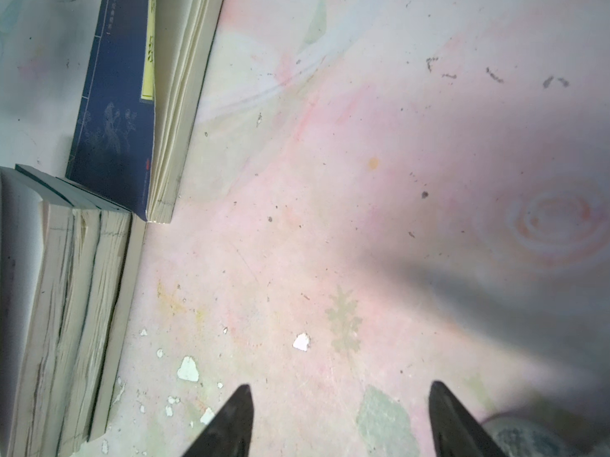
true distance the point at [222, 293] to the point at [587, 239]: 20.2 centimetres
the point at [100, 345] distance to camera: 23.1 centimetres
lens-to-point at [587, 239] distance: 10.7 centimetres
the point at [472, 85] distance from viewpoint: 13.0 centimetres
